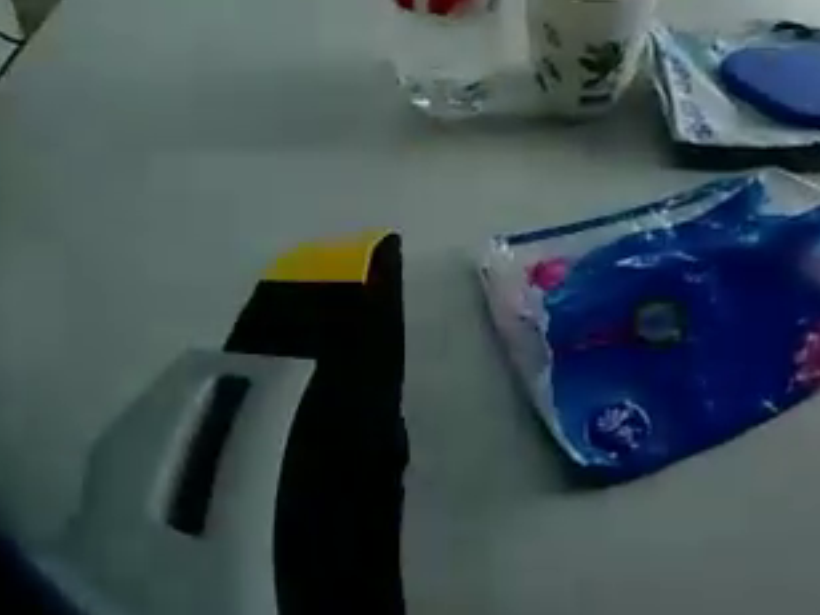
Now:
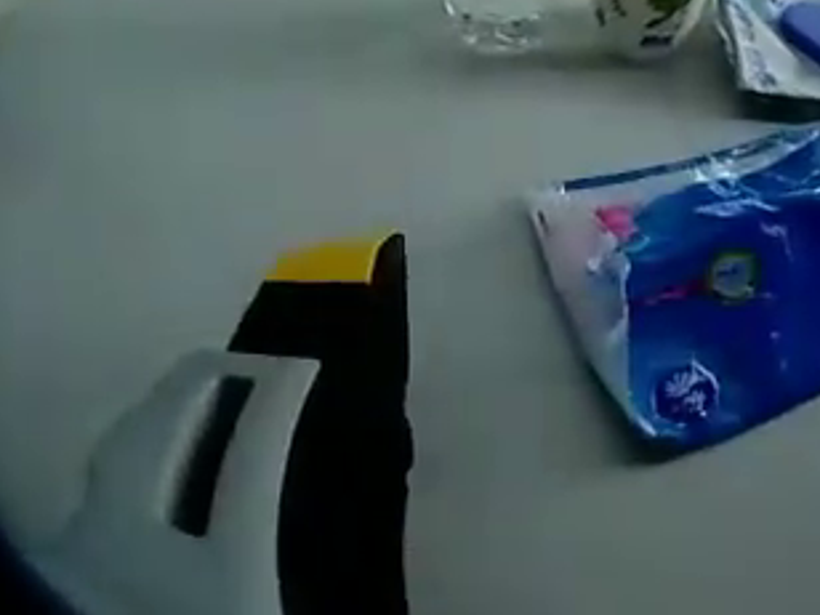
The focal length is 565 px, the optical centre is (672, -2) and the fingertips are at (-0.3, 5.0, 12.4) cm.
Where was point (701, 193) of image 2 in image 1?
[633, 243]
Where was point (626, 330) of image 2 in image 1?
[550, 375]
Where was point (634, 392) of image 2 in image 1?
[565, 428]
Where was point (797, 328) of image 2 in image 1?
[724, 368]
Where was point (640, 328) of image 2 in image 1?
[567, 372]
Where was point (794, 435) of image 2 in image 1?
[732, 462]
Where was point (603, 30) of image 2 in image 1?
[543, 92]
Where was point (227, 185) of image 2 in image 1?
[205, 241]
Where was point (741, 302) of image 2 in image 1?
[667, 345]
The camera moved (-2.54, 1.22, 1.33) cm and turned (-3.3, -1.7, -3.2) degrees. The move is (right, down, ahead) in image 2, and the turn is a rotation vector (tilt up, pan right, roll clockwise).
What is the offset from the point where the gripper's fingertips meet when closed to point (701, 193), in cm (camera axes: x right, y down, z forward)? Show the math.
In image 1: (633, 243)
Lens distortion: too large to triangulate
Depth ≈ 19.5 cm
Right of the camera ≈ 1.1 cm
Down from the camera ≈ 7.0 cm
Offset = (right, down, depth) − fingertips = (1.1, 7.0, 19.5) − (-0.3, 5.0, 12.4) = (1.4, 2.0, 7.1) cm
Between the fingers? no
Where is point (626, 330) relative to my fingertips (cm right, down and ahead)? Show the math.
In image 1: (550, 375)
Lens distortion: too large to triangulate
Depth ≈ 14.2 cm
Right of the camera ≈ -1.3 cm
Down from the camera ≈ 9.6 cm
Offset = (right, down, depth) − fingertips = (-1.3, 9.6, 14.2) − (-0.3, 5.0, 12.4) = (-1.0, 4.6, 1.8) cm
Between the fingers? no
